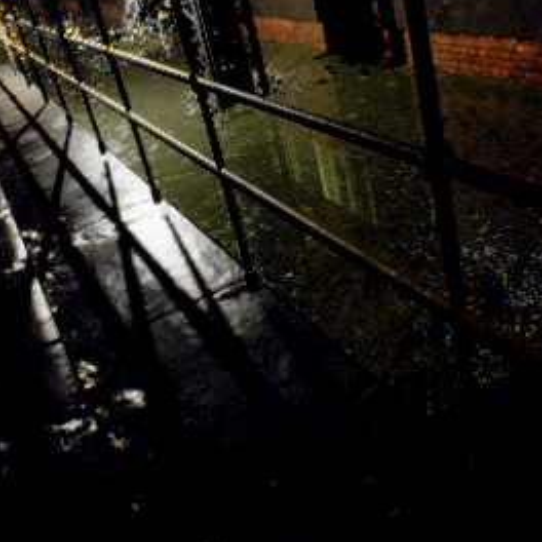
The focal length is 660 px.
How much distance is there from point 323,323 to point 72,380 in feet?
28.8

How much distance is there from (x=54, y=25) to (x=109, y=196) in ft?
72.8

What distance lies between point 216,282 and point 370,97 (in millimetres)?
7844

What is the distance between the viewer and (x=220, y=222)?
14.6 meters

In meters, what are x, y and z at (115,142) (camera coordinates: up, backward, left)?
(4.38, -21.44, 5.28)

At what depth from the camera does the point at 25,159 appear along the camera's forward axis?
16.9 ft

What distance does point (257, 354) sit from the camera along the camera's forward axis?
2459 mm

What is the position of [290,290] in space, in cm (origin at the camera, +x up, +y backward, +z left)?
(-25, -1097, -27)

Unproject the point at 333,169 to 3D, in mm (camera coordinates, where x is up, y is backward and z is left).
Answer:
(1916, -12162, -1105)

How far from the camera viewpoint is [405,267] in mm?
10870

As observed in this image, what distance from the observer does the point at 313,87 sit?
1143 centimetres

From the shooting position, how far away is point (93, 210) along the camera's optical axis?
3917mm

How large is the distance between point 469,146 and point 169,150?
11596mm

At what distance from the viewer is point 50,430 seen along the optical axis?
7.04 ft

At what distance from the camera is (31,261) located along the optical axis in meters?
3.26

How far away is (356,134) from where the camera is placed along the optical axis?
1.53 meters
